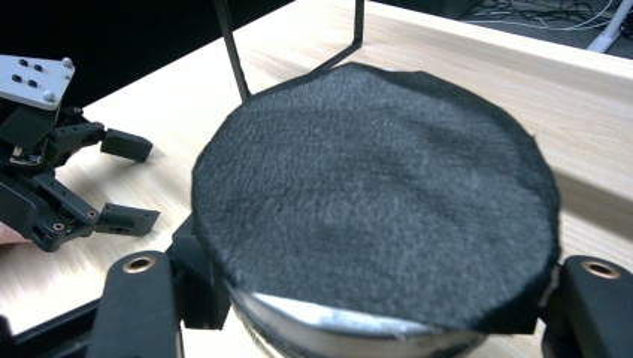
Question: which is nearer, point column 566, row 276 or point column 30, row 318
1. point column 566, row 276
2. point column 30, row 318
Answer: 1

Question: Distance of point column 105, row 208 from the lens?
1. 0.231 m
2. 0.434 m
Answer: 1

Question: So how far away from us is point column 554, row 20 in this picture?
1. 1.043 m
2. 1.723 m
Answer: 2

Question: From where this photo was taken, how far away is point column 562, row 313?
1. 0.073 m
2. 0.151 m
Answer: 1

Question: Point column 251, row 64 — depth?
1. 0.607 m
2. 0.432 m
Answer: 2

